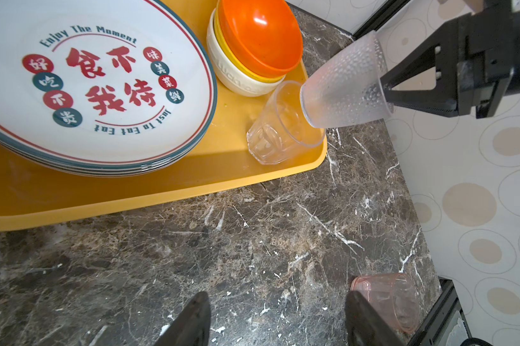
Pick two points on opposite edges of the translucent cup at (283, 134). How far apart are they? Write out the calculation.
Actual size ≈ 7.2 cm
Edge pixels: (267, 102), (294, 156)
Size in the image = √((294 - 267)² + (156 - 102)²) = 60 px
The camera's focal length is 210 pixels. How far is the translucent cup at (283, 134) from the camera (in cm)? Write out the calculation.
Depth = focal length · actual size / size in the image = 210 · 7.2 / 60 = 25.2 cm
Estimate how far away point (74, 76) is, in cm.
19.5
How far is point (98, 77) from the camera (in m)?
0.20
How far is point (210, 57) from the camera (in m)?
0.27
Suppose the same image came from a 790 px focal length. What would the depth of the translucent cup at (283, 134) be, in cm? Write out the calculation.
Depth = focal length · actual size / size in the image = 790 · 7.2 / 60 = 94.8 cm
